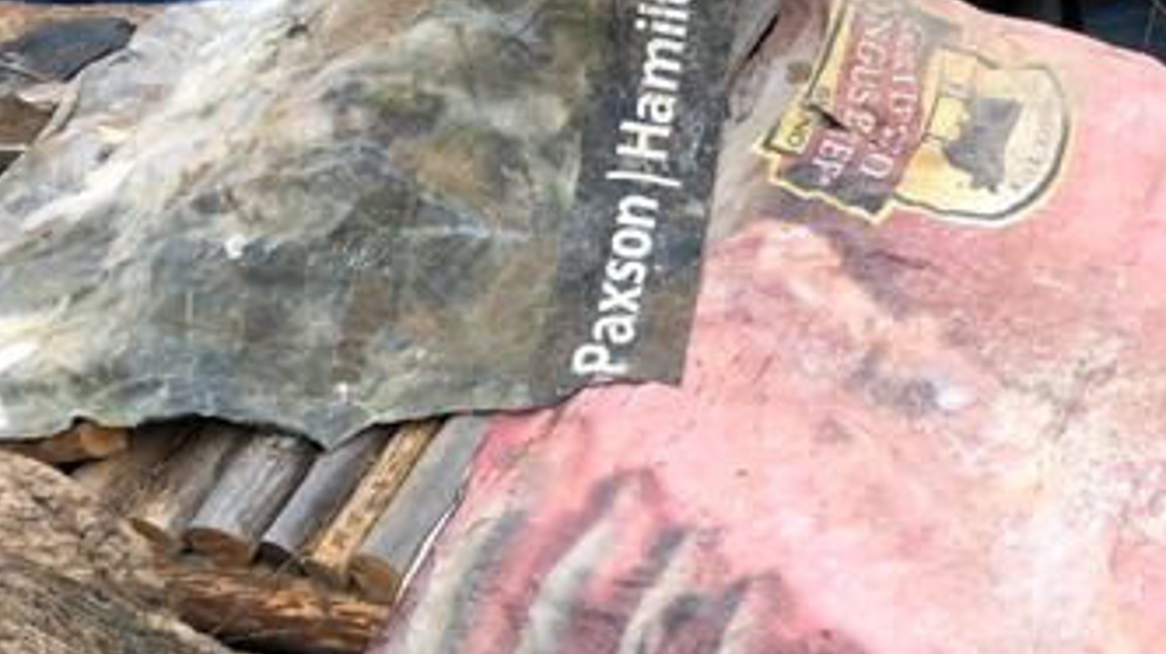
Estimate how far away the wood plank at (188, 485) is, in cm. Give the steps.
Edge pixels: (220, 425), (150, 539)
Physical size ~ 28.5 cm
Size in the image = sqrt((220 - 150)**2 + (539 - 425)**2) = 134 px
Focal length ~ 1650 px
Distance = focal length * physical size / size in the image = 1650 * 28.5 / 134 = 350.9 cm
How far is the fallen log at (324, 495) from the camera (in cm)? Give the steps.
Edge pixels: (368, 430), (278, 558)
Physical size ~ 32.3 cm
Size in the image = sqrt((368 - 278)**2 + (558 - 430)**2) = 156 px
Distance = focal length * physical size / size in the image = 1650 * 32.3 / 156 = 341.6 cm
